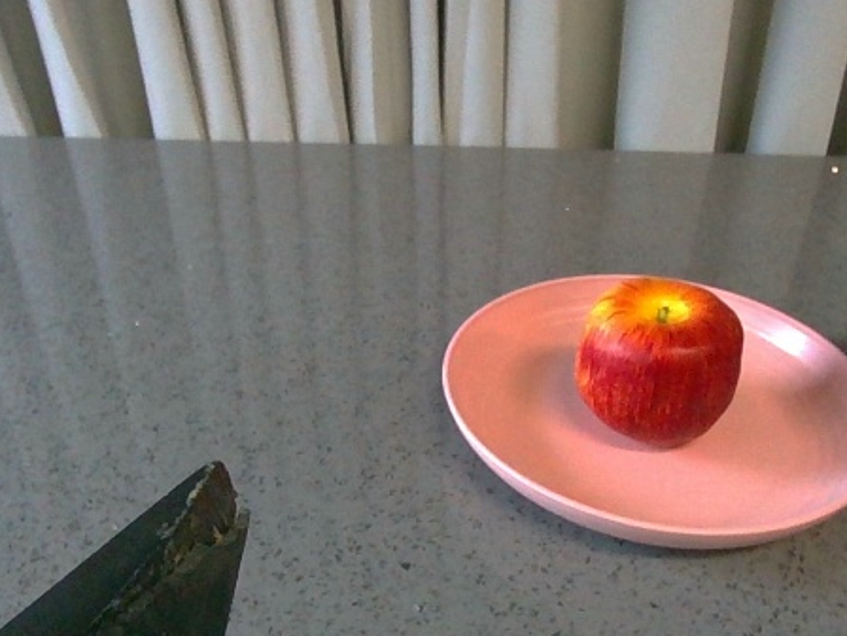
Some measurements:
For the apple, the width is 6.6 cm.
The photo places the apple at a depth of 30.0 cm.
